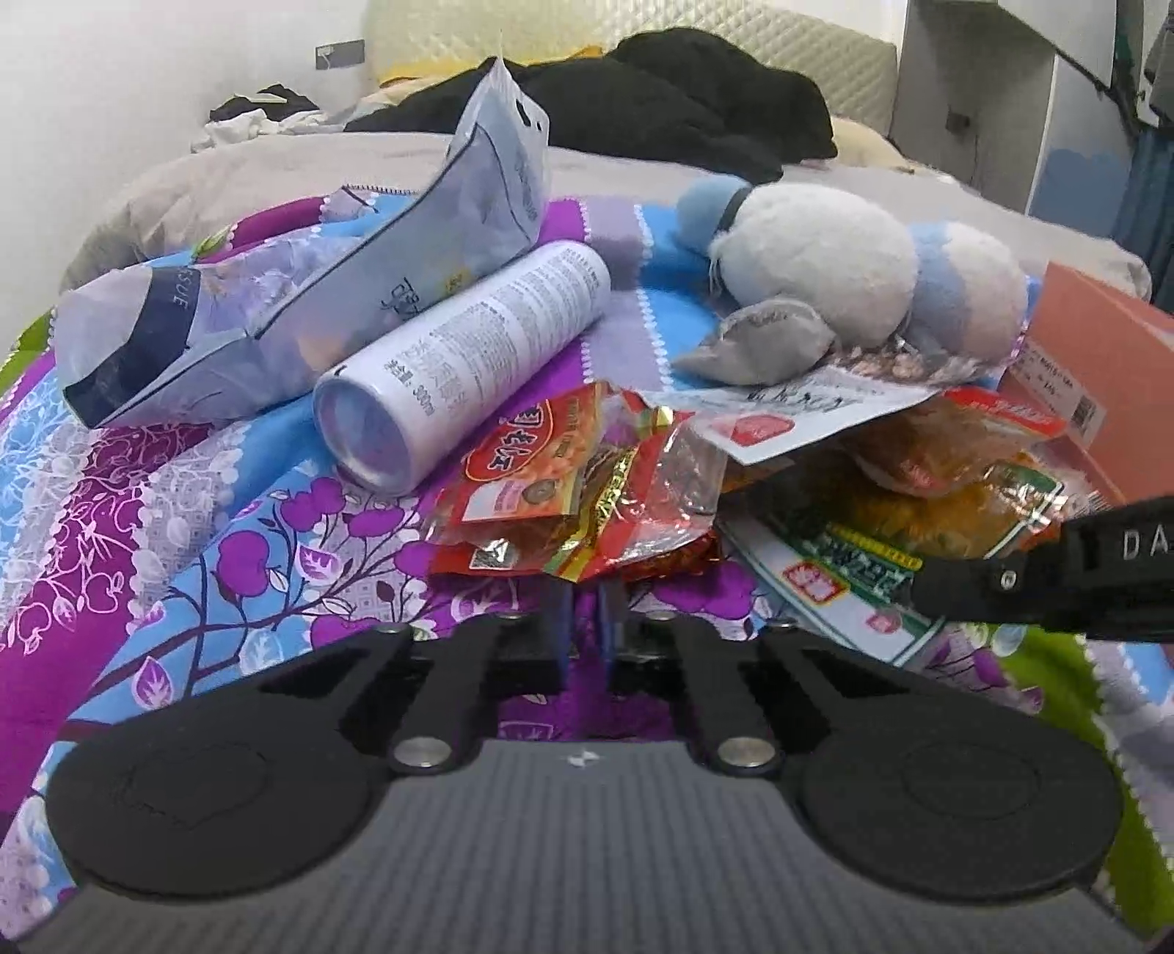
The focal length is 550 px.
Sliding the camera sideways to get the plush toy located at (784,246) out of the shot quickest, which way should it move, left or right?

left

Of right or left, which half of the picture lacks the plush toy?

left

